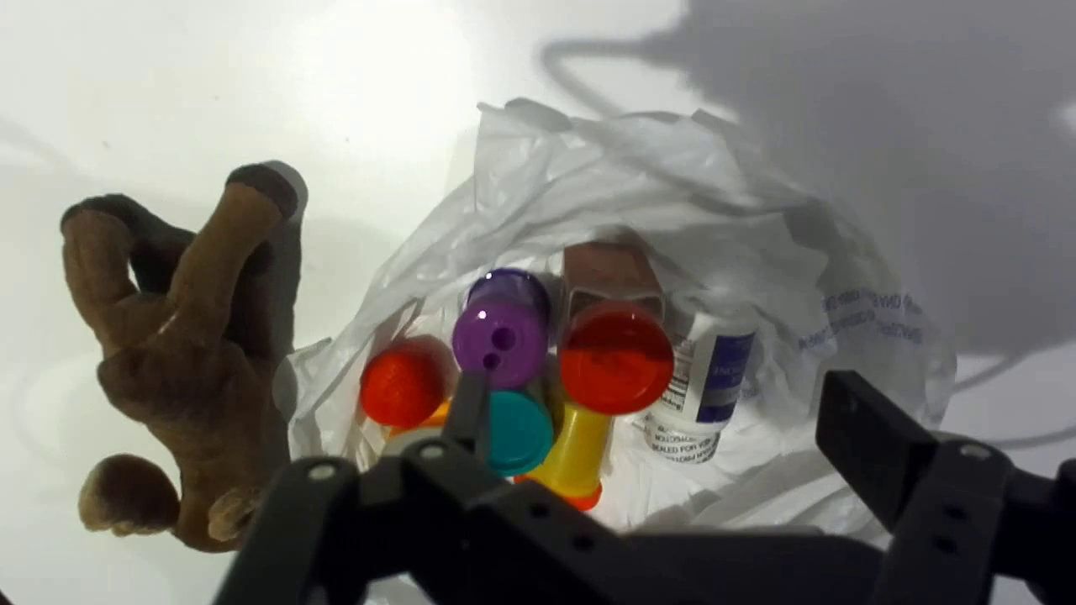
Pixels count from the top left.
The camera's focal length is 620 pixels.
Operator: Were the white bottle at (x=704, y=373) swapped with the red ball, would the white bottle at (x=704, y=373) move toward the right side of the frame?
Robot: no
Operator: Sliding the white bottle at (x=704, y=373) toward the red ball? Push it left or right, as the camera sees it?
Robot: left
